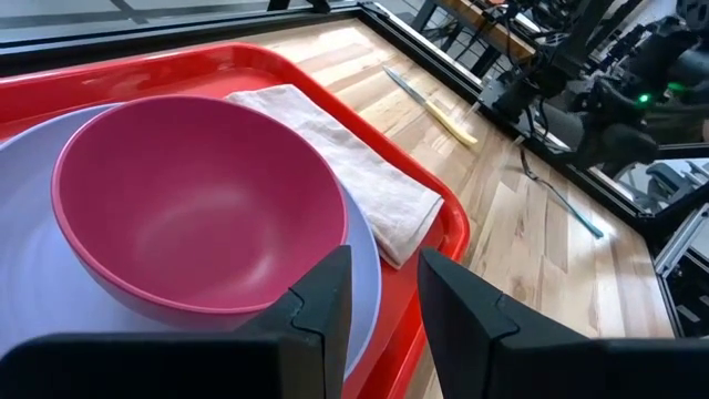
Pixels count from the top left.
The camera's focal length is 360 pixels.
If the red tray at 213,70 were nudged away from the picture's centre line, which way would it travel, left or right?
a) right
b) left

b)

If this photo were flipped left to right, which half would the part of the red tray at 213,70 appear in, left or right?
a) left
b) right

b)

